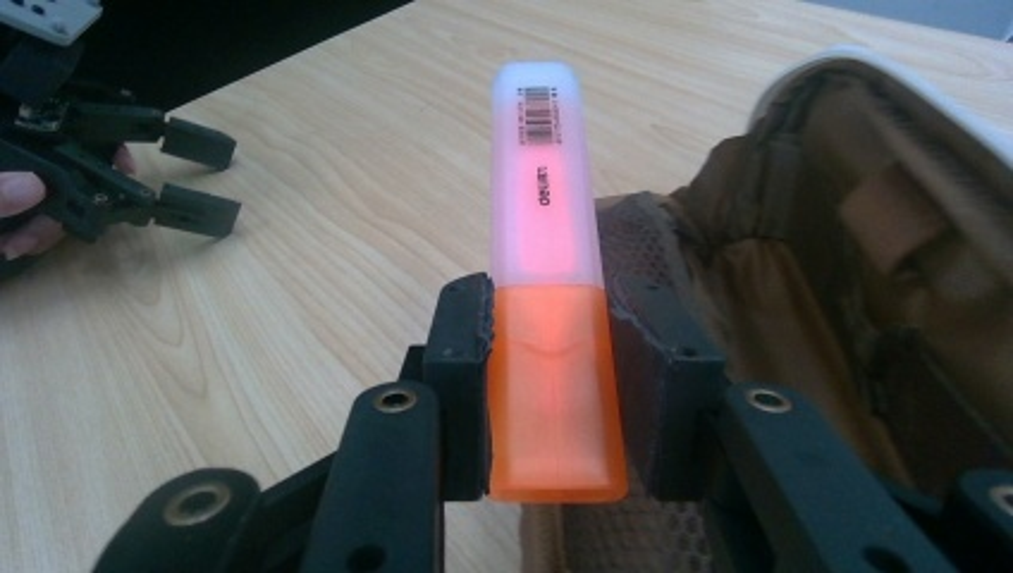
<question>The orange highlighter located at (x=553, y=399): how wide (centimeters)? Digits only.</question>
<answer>1.9</answer>
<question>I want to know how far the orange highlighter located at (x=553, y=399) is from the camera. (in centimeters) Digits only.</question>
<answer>8.1</answer>
